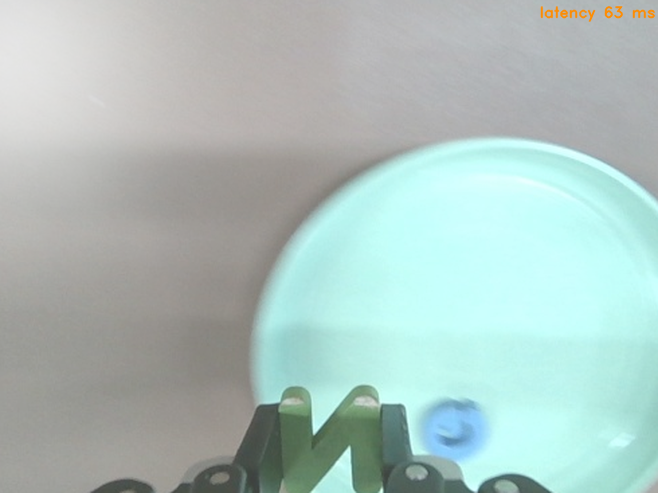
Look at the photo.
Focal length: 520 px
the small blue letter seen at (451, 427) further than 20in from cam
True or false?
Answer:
false
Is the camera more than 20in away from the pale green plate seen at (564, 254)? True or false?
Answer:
false
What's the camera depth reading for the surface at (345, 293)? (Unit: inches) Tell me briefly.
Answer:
Its depth is about 9.3in.
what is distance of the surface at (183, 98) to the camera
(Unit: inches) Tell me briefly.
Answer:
It's 8.8in away.
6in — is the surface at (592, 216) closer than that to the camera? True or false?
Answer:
false
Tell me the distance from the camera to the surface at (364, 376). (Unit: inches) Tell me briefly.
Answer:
The surface at (364, 376) sits about 9.7in away.
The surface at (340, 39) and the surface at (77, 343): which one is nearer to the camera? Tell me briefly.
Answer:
The closer one is the surface at (340, 39).
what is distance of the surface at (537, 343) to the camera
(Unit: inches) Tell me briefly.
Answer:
Looks like 9.4in.
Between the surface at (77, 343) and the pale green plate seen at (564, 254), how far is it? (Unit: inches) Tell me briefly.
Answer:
Roughly 9.0in in a straight line.
